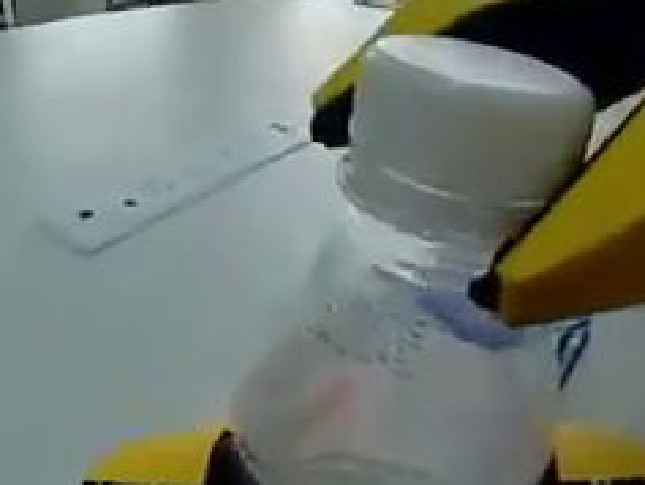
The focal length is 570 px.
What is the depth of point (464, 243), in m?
0.070
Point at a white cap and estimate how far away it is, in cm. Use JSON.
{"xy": [466, 132], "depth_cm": 6.5}
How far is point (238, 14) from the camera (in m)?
1.061
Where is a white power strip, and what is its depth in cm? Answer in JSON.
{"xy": [99, 219], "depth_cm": 33.3}
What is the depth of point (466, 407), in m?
0.079
